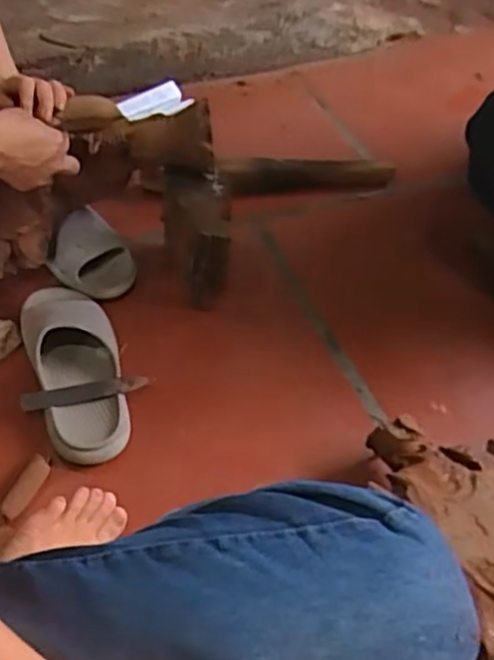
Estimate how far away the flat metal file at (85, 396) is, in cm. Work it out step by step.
Edges: (20, 404), (150, 381)
Actual size across the line of sight ≈ 14.5 cm
Apparent size = √((150 - 20)² + (404 - 381)²) = 132 px
Focal length ≈ 700 px
Distance from the camera = focal length · actual size / apparent size = 700 · 14.5 / 132 = 76.9 cm
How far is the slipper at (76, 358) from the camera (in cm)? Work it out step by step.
Edges: (52, 288), (101, 464)
Actual size across the line of sight ≈ 20.7 cm
Apparent size = √((101 - 52)² + (464 - 288)²) = 183 px
Distance from the camera = focal length · actual size / apparent size = 700 · 20.7 / 183 = 79.2 cm
